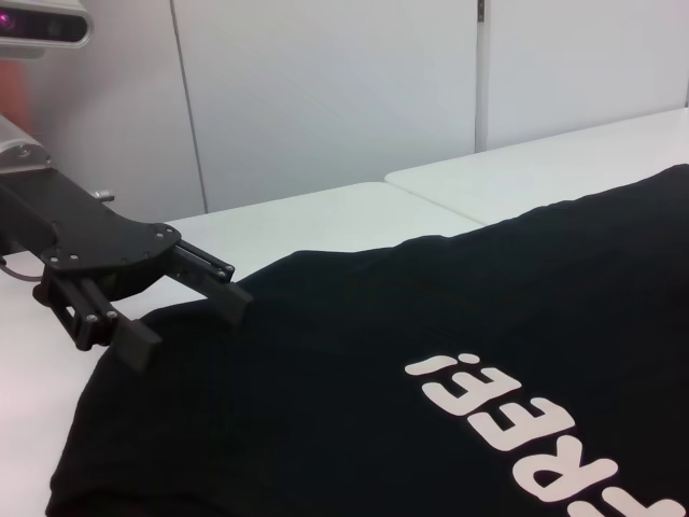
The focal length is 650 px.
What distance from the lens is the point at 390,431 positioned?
0.355 metres

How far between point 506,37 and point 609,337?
0.580 m

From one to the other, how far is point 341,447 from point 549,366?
0.144 meters

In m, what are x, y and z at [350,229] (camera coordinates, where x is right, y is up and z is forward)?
(-0.001, 0.030, 0.662)

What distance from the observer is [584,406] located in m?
0.365

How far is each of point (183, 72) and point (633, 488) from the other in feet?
2.085

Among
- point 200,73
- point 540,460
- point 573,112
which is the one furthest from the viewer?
point 573,112

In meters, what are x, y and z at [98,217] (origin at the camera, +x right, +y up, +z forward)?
(-0.158, 0.027, 0.410)

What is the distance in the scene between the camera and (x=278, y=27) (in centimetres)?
77.2

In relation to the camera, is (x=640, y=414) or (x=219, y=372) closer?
(x=640, y=414)

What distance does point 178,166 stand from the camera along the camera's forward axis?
0.783m

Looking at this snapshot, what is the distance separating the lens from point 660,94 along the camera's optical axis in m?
1.030

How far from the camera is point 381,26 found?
32.23 inches

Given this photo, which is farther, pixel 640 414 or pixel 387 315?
pixel 387 315

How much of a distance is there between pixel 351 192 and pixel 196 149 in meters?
0.193

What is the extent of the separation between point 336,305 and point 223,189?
372mm

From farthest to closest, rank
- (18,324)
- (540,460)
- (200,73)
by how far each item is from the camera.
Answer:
(200,73), (18,324), (540,460)

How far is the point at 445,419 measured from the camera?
36.1cm

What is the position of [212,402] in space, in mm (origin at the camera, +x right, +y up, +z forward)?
(-82, -85, 388)

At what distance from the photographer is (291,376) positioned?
40.9cm

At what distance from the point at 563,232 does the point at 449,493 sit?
357mm

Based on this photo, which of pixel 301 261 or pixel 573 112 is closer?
pixel 301 261

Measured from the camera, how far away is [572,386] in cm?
38.4
